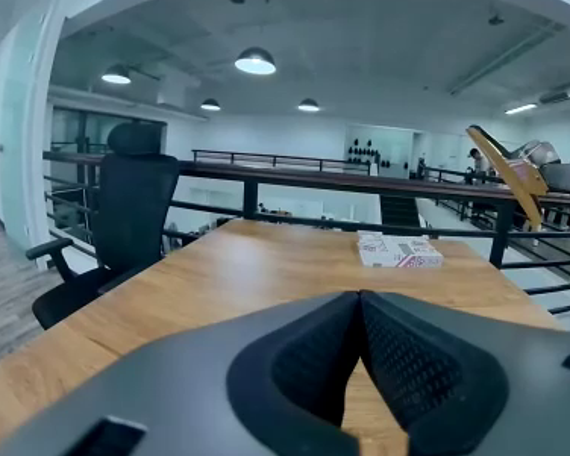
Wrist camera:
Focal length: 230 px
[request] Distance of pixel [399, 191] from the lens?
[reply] Approx. 37.3 inches
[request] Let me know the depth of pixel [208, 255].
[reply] Approx. 29.5 inches
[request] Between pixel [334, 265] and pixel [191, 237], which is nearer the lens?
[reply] Pixel [334, 265]
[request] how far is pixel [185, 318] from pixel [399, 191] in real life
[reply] Approx. 36.5 inches
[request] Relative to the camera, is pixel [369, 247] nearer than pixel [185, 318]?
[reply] No
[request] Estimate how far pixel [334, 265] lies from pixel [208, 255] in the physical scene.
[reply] Approx. 15.2 inches
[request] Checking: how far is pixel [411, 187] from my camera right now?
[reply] Approx. 36.3 inches
